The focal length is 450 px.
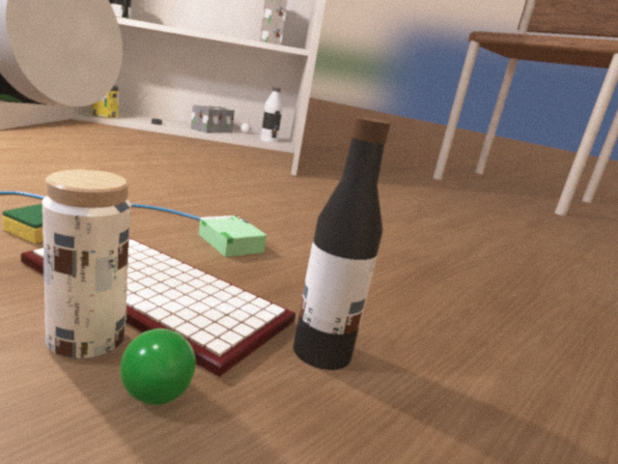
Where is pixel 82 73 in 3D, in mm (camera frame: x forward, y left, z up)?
(197, 102, 71)

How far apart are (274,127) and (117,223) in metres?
1.286

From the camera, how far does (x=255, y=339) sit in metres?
0.431

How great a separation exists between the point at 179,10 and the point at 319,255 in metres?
1.519

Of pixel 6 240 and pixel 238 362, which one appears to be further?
pixel 6 240

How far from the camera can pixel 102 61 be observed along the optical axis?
20.6 cm

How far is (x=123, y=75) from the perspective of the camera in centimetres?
165.1

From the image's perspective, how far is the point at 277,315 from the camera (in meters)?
0.478

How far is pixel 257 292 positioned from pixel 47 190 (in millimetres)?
278

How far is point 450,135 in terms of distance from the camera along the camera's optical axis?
1.495 meters

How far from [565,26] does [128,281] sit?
1.710 m

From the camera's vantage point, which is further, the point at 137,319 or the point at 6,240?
the point at 6,240

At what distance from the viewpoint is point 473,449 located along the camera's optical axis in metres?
0.369

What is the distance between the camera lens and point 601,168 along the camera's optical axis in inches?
62.07

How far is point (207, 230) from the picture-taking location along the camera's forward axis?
671 millimetres

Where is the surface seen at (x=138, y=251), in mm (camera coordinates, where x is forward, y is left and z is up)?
(563, 218, -25)

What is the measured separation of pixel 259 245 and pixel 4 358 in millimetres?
361

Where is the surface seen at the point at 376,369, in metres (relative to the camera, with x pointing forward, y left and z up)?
(0.447, -0.065, -0.135)

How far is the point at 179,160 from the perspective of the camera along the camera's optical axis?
3.767 ft

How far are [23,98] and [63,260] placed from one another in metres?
0.180
